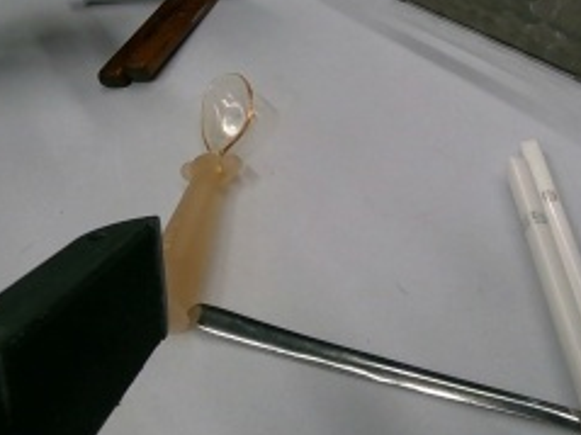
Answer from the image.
Operator: How far off is the metal spoon at pixel (385,368) from whoever took this picture? Write numbers in words.
Robot: Sixteen centimetres.
Operator: How far off is the spot at (42,113) from whoever took this picture? Write numbers in words.
Robot: Thirty-two centimetres.
Operator: How far off is the spot at (37,78) from whoever took this picture? Write numbers in words.
Robot: Thirty-five centimetres.
